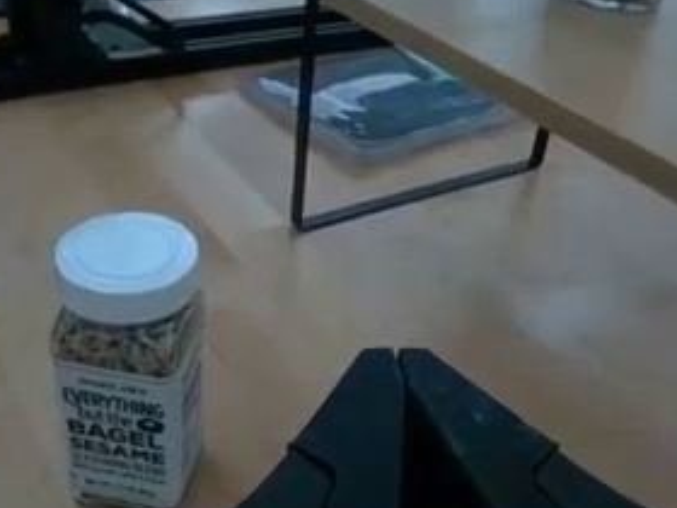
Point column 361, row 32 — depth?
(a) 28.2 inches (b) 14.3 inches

a

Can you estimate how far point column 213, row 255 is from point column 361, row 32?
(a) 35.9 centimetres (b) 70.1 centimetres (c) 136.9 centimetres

a

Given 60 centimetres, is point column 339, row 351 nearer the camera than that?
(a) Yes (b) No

a

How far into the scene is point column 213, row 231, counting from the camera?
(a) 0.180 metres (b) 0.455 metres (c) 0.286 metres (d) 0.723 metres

b

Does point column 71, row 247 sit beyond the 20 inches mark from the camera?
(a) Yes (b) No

b

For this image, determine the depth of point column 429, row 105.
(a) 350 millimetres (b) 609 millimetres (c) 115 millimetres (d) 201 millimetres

b

